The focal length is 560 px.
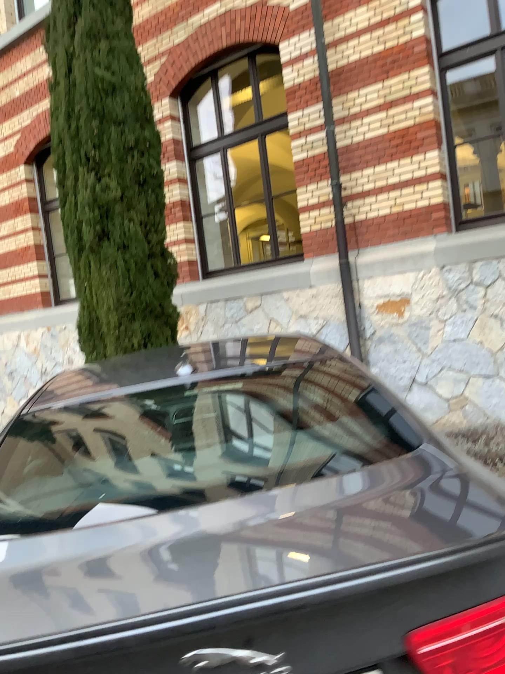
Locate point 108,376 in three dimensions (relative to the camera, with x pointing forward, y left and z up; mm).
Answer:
(1980, 507, -165)

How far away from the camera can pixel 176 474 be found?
1405 mm

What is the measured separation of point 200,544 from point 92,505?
361mm

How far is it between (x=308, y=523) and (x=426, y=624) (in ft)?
0.86

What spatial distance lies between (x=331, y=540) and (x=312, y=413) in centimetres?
70

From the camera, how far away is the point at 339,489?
1254 millimetres

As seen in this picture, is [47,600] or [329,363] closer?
[47,600]

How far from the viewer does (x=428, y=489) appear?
1.24 meters

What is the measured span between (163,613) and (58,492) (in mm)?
672

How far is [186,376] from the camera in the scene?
6.11 ft

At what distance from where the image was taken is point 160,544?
3.63 ft

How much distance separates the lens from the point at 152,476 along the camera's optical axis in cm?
143

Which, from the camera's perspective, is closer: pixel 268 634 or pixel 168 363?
pixel 268 634

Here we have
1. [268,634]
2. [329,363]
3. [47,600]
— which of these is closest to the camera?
[268,634]

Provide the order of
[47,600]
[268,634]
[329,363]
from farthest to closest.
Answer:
[329,363], [47,600], [268,634]

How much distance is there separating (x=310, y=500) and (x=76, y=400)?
97 centimetres

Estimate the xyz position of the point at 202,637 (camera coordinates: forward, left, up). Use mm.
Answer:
(852, 74, -467)

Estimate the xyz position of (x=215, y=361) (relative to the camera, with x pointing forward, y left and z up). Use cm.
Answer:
(189, 12, -10)

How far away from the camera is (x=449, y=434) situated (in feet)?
14.2

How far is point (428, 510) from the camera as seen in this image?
1136 mm

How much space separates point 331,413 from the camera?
1.72 metres

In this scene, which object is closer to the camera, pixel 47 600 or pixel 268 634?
pixel 268 634

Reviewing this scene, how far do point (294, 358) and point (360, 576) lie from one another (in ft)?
3.34
